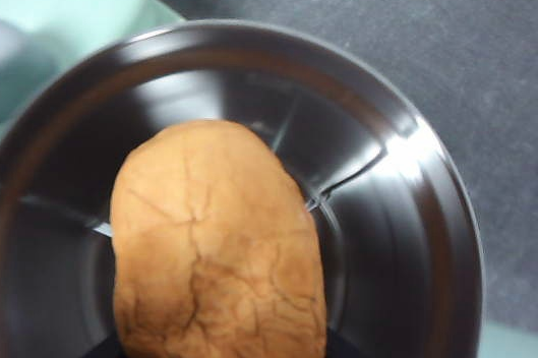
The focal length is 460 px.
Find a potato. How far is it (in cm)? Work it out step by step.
Pixel: (220, 304)
Edge pixels: (114, 301), (322, 293)
Apparent size = √((322 − 114)² + (301 − 293)²) = 208 px
Actual size ≈ 4.7 cm
Depth = focal length × actual size ÷ apparent size = 460 × 4.7 ÷ 208 = 10.4 cm
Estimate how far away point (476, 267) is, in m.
0.130
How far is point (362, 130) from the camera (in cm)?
14.1
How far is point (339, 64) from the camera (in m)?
0.138
